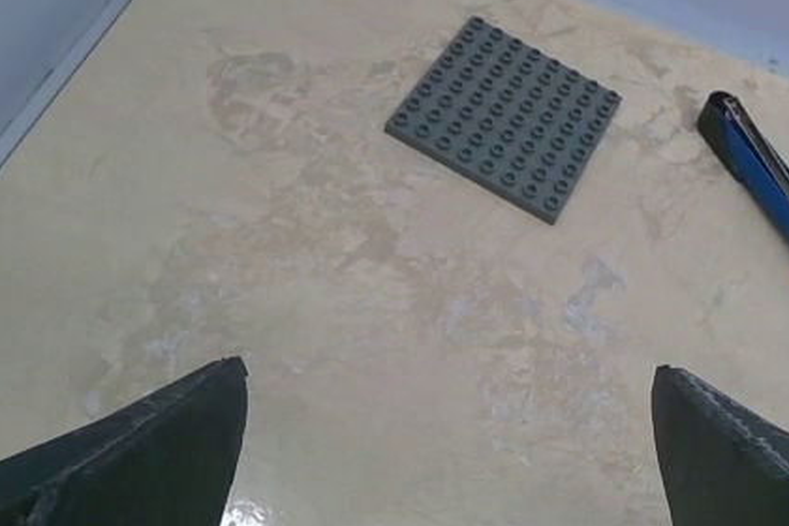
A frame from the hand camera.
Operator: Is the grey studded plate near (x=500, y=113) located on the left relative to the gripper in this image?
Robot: Nope.
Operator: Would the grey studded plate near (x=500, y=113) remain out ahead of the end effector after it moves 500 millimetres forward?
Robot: Nope.
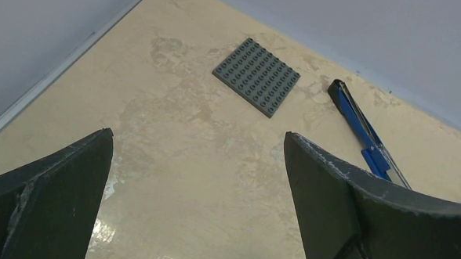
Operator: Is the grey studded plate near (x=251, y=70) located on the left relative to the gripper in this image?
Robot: Nope.
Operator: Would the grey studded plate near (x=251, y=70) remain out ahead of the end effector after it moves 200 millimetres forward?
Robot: Yep.
